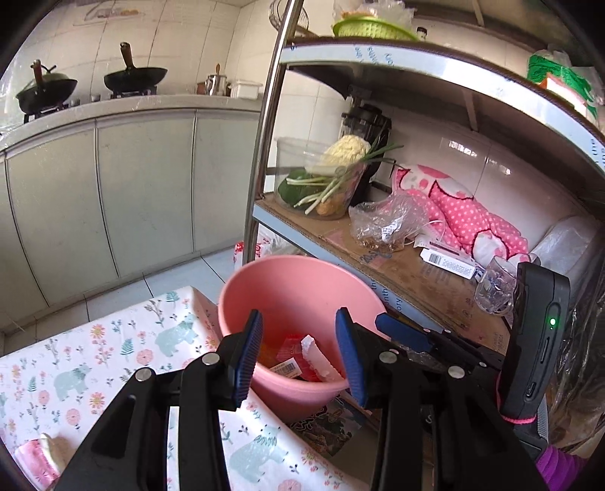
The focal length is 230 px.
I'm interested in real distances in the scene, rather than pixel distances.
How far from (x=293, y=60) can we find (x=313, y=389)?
1.847 ft

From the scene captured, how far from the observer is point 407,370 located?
0.069 meters

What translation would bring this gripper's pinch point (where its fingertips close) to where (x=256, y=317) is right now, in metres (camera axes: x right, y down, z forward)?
(-0.022, -0.005, -0.019)

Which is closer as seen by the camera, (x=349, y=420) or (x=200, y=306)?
(x=200, y=306)

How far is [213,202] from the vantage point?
3.263ft

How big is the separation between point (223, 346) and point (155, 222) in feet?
3.118

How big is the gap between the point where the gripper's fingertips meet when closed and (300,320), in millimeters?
305

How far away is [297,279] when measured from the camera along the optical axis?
0.387 metres

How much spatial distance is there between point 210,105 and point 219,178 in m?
0.336

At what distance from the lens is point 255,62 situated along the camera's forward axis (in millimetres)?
903

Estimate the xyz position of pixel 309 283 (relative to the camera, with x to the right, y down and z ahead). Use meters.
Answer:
(0.014, 0.045, 0.393)

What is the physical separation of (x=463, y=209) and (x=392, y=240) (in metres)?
0.260

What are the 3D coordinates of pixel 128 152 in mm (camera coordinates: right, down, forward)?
(-609, -370, 591)

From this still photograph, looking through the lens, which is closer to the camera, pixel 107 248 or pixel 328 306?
pixel 328 306

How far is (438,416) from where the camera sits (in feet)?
0.180

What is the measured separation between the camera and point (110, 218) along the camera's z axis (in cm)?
65.2

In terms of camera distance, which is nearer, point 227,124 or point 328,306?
point 328,306

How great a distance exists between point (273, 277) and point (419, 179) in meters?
0.492

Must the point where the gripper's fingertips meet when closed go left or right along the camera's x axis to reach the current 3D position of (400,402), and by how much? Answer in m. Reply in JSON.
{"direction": "right", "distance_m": 0.030}

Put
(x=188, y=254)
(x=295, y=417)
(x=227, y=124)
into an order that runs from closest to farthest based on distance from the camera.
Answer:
(x=295, y=417) < (x=227, y=124) < (x=188, y=254)

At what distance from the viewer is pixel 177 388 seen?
65 millimetres

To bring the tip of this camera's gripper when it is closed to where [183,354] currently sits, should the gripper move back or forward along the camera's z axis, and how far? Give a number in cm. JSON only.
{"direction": "forward", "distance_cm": 10.2}

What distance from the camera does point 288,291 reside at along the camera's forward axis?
0.393 metres

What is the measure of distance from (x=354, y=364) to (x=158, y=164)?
926 mm

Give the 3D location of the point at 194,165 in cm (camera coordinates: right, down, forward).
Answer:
(-43.7, -37.6, 82.9)

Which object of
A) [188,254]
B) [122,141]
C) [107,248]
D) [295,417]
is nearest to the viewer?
[295,417]

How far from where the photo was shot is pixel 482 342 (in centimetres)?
27.7
